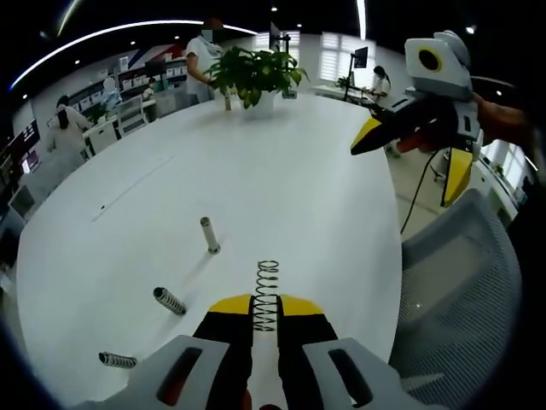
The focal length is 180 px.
how far is the spot at (377, 232) from the spot at (161, 219) in real life
Give it in mm. Tell me briefly.
~364 mm

State how much farther from the camera the spot at (212, 98) is than the spot at (377, 232). Give it in mm. Tell me briefly.
Around 933 mm, I think.

In terms of depth, which comes first from the camera: the spot at (258, 184) or the spot at (223, 250)? Answer in a sentence.
The spot at (223, 250) is closer.

Could you check which is nearer to the camera, the spot at (161, 219) or the spot at (302, 96)? Answer in a sentence.
The closer one is the spot at (161, 219).

Compute the depth of the spot at (391, 286) in camera coordinates. Give it in mm. Tell me briefly.
191 mm from the camera.

